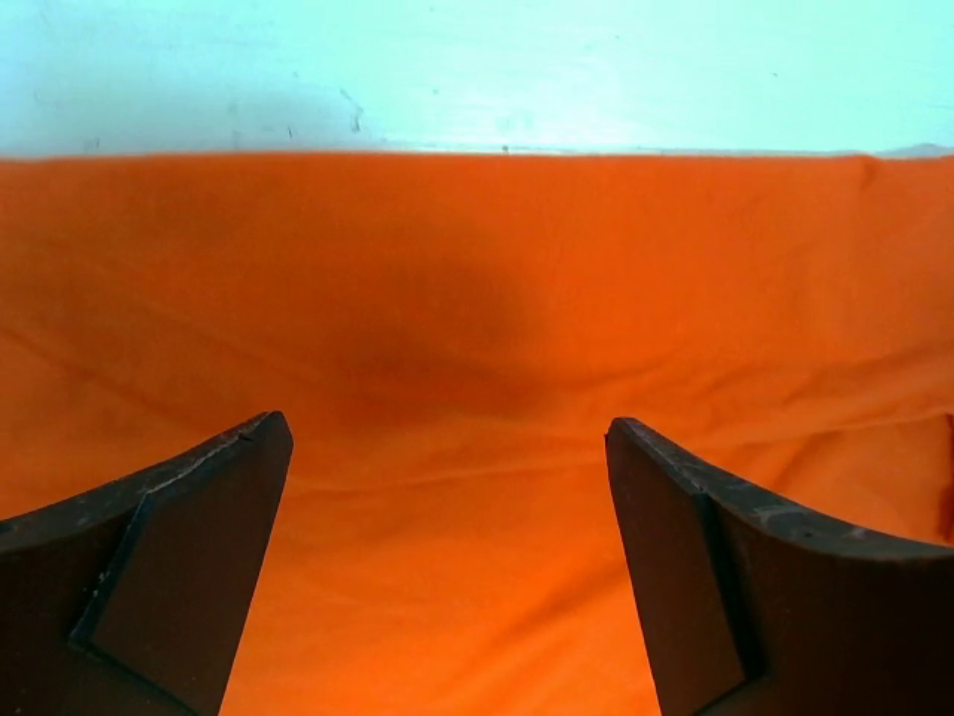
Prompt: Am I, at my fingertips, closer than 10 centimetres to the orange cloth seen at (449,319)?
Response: yes

